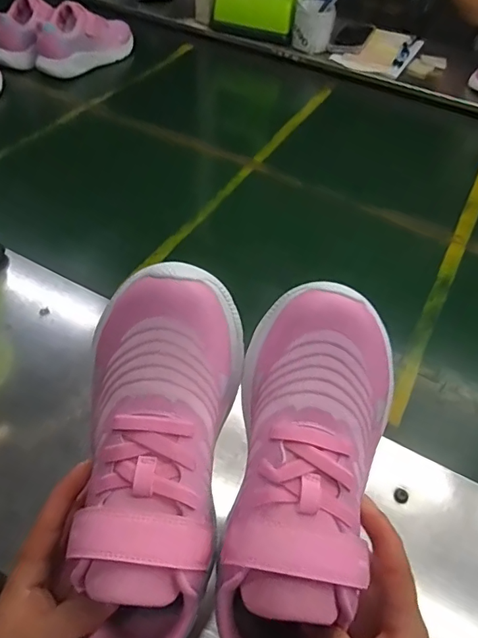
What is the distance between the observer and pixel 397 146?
1045 millimetres

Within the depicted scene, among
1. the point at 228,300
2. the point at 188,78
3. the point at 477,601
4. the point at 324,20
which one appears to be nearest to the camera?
the point at 228,300

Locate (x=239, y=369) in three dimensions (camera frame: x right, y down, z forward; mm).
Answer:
(1, 33, 307)

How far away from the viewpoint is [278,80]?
1.158 metres

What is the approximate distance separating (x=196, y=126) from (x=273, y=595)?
1.232 m

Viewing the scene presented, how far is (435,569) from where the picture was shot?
0.389 meters

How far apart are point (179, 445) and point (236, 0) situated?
1074 millimetres

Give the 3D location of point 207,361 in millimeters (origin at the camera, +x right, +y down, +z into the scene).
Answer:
(-18, 24, 270)

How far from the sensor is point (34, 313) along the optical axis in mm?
527

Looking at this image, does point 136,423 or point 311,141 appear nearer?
point 136,423

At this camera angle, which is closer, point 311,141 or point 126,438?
point 126,438

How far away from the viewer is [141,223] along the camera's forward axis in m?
1.033

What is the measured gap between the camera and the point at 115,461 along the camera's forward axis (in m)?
0.258

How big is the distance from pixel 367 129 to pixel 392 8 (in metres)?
0.896

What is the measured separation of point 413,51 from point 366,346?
0.985 m

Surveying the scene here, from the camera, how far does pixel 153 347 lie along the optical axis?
26.6 centimetres

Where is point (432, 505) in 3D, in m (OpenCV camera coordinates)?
(0.171, 0.164, 0.417)

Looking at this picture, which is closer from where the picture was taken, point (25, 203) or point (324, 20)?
point (25, 203)

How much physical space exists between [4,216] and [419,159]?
0.843 meters

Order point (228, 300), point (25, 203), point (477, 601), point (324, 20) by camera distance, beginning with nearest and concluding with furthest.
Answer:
point (228, 300), point (477, 601), point (25, 203), point (324, 20)

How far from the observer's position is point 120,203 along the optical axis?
3.222 ft

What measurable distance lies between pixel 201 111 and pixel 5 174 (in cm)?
64.3

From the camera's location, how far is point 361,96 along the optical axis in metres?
1.009
